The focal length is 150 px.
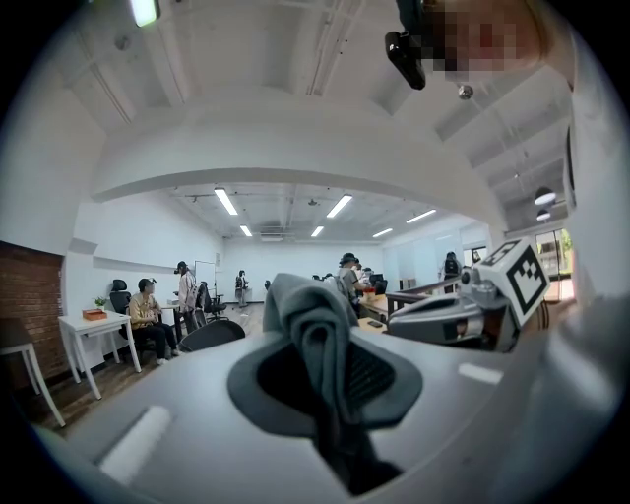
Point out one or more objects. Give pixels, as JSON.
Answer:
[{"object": "cloth", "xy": [304, 315]}]

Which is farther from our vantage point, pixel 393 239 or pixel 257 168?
pixel 393 239

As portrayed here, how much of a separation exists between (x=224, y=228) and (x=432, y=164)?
6.704 meters

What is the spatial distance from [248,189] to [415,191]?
3.723 meters

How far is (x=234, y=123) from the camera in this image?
114.2cm

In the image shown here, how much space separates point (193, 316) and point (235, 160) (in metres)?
2.593

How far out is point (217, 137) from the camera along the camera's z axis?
1.082 meters

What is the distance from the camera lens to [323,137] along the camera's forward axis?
1.379m

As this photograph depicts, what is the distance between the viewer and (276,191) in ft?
12.603

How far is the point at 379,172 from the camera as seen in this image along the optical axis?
1.513 meters

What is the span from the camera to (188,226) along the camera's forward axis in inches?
136.50

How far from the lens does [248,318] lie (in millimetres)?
4045

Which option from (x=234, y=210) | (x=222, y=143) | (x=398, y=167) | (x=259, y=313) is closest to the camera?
(x=222, y=143)

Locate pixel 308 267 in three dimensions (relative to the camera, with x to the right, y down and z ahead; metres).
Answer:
(-0.430, 0.673, 6.237)

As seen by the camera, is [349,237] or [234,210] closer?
[234,210]

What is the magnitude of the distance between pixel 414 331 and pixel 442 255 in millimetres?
6371

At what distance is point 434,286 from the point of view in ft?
5.407

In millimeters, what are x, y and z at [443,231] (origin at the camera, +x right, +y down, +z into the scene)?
(4640, -730, 4577)
